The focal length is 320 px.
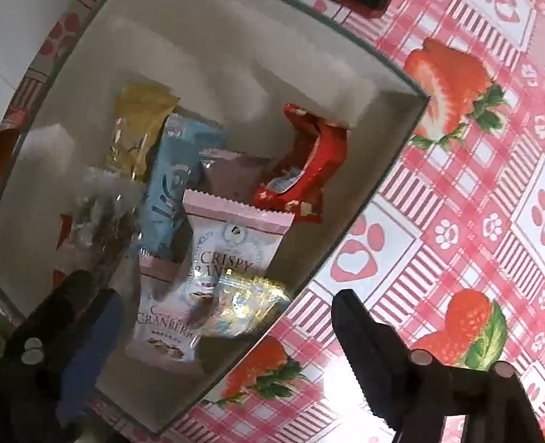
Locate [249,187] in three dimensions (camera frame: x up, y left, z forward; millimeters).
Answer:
(19, 13, 175)

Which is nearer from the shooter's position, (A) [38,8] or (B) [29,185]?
(B) [29,185]

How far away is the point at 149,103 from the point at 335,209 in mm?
131

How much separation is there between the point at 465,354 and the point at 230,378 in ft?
0.597

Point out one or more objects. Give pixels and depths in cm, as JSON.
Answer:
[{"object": "shiny small pack", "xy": [250, 302], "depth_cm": 17.3}, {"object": "box", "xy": [377, 144], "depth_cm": 18.3}]

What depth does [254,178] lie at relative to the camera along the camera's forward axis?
0.175 metres

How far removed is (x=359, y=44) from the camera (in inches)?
5.96

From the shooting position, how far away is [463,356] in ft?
0.650

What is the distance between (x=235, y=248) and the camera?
0.163 meters

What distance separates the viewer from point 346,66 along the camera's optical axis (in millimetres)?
179

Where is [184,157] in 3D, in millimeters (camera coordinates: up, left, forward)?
(37, 51, 178)

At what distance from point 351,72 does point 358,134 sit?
4.0cm

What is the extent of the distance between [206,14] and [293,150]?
0.376 feet

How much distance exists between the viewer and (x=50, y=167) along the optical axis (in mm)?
198

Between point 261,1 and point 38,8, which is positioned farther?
point 38,8

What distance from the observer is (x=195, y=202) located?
157 mm

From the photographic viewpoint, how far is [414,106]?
160 mm

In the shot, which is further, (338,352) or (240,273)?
(338,352)
